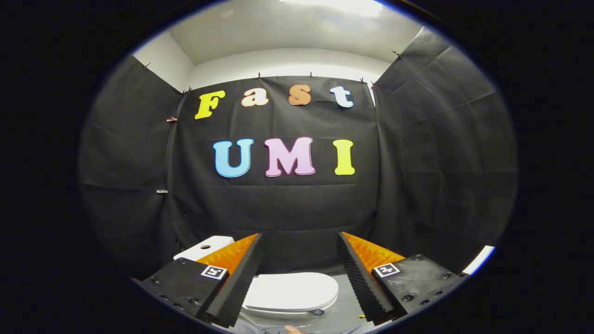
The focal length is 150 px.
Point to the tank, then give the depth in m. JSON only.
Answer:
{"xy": [206, 246], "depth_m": 0.480}

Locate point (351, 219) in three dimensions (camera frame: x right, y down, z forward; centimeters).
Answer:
(37.5, 39.7, 104.4)

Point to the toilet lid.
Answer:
(290, 290)

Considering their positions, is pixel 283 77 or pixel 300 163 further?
pixel 283 77

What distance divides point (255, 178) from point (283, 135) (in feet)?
1.38

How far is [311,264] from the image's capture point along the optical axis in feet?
3.23

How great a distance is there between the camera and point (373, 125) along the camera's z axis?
3.800 feet

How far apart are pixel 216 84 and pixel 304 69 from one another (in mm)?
990

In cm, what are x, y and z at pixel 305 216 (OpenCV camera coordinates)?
(3.0, 33.8, 100.1)

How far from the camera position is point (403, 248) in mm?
729

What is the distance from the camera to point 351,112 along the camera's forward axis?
118.7cm

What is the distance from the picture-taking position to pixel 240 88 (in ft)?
3.95

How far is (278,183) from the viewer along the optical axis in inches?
39.70

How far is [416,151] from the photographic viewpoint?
0.76 metres

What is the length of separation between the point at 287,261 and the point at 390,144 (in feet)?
4.22

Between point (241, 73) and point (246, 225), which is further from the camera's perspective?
point (241, 73)

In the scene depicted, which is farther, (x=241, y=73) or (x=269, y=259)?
(x=241, y=73)

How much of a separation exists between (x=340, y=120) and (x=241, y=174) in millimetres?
907

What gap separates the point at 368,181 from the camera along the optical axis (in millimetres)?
1079
